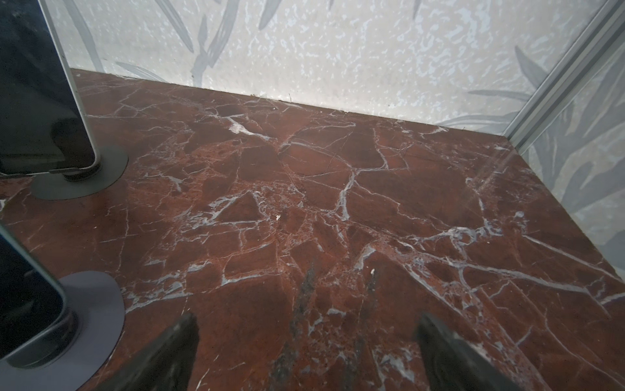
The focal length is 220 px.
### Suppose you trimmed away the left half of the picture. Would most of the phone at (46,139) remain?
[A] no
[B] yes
[A]

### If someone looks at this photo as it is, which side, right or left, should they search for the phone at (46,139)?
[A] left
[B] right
[A]

